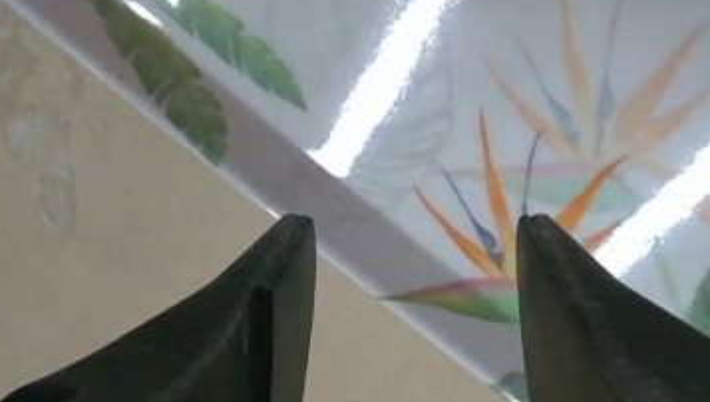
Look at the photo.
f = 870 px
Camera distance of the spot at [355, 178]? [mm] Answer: about 233 millimeters
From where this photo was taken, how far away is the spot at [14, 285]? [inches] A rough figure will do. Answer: about 12 inches
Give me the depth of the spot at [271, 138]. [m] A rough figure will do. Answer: about 0.23 meters
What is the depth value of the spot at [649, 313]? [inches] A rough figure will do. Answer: about 4 inches
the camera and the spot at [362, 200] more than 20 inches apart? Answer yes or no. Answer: no
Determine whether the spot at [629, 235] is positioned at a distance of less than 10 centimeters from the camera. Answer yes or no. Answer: no
